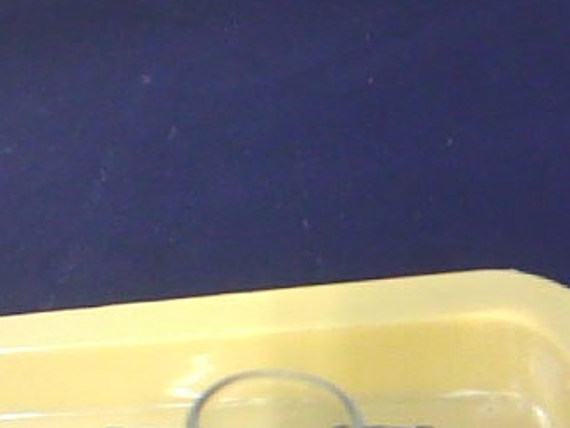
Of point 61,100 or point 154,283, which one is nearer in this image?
point 154,283

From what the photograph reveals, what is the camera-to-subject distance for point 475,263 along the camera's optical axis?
0.261 metres

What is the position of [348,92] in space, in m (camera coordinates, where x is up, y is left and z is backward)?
(0.045, -0.023, -0.320)

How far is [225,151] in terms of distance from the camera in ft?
1.076

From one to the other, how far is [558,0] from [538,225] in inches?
3.59

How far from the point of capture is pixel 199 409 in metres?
0.185

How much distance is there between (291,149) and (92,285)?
0.296 feet

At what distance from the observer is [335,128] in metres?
0.313

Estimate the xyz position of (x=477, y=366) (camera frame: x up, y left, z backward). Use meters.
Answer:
(-0.041, -0.051, -0.227)

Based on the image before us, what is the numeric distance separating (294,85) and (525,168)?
10.0 centimetres

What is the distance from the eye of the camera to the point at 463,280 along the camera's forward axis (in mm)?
224

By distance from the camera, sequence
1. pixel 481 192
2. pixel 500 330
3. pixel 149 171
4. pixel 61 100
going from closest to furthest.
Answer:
pixel 500 330, pixel 481 192, pixel 149 171, pixel 61 100

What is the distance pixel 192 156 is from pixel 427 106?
0.093 metres

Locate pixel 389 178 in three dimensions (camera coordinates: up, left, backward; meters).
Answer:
(0.012, -0.035, -0.291)

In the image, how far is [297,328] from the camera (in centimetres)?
23.6

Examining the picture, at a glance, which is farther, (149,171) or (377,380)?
(149,171)

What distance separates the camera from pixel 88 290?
0.316 m

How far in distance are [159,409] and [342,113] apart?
126 mm

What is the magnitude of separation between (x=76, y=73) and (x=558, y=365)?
0.262 meters

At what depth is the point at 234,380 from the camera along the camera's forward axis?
16.8cm

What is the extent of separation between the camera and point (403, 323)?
22.5 cm

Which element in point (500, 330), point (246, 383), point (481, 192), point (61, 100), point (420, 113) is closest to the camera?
point (246, 383)
